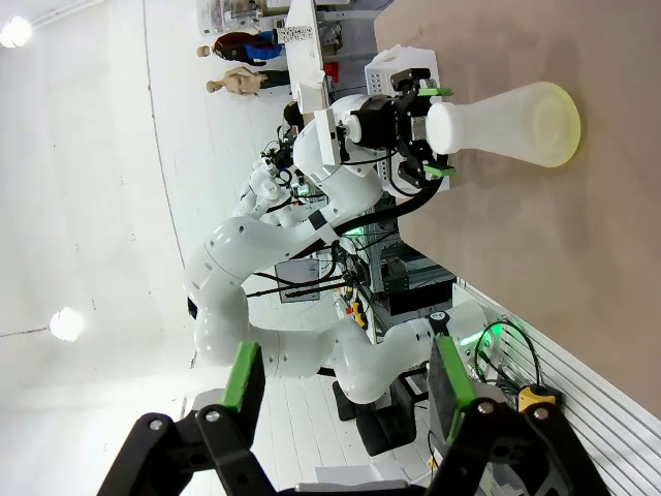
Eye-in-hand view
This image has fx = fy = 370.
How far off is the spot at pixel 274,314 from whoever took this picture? Somewhere near 410.3 cm.
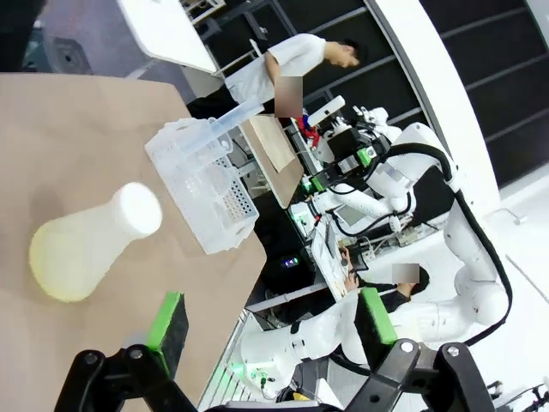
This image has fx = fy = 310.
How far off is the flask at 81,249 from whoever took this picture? Somewhere near 27.0 cm.
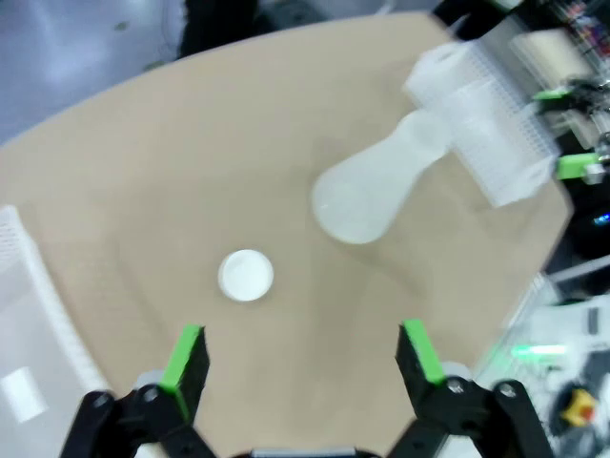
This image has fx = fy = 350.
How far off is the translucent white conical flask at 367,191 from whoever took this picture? Somewhere near 38.7 cm.
